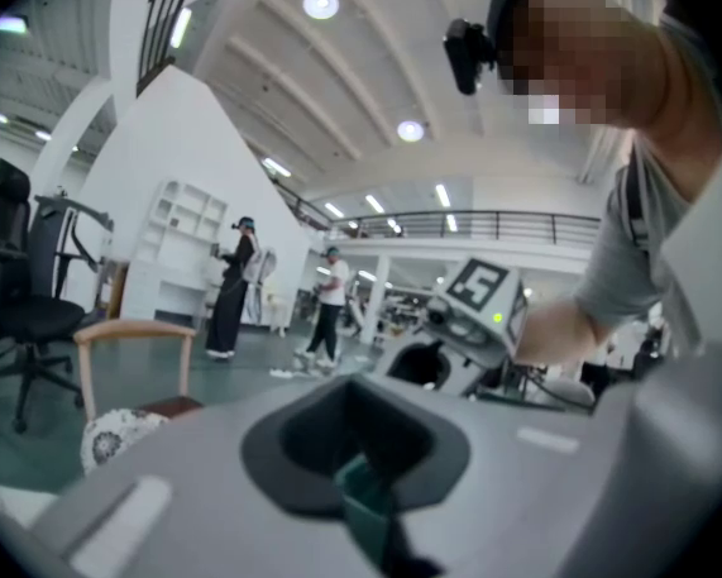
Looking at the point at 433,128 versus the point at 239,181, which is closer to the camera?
the point at 239,181

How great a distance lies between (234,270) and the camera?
1.77 meters

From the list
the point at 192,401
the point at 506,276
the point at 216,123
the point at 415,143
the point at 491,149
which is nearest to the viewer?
the point at 506,276

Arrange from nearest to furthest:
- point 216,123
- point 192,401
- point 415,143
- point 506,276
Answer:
point 506,276, point 192,401, point 216,123, point 415,143

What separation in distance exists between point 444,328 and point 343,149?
7.45m

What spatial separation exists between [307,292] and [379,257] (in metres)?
3.44

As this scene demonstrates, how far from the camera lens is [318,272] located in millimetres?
7806

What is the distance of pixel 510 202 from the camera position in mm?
3531

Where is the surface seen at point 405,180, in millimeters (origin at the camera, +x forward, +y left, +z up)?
(5060, -1341, 3175)

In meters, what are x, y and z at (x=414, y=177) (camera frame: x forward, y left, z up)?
(4.878, -1.560, 3.158)

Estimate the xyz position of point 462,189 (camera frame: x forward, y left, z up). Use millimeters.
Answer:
(5680, -3514, 3368)

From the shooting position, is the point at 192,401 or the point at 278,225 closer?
the point at 192,401

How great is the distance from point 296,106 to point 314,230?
4014 mm

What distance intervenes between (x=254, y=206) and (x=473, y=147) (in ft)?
18.16

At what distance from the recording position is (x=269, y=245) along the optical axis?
122.28 inches

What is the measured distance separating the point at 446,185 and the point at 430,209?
162.4 centimetres

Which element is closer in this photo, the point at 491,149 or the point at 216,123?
the point at 216,123

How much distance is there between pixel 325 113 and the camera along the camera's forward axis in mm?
4393

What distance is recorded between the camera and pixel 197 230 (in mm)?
2025

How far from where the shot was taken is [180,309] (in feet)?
6.83

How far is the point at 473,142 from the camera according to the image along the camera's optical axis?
3.98m

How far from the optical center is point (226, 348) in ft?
5.45

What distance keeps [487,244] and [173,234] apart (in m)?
5.35
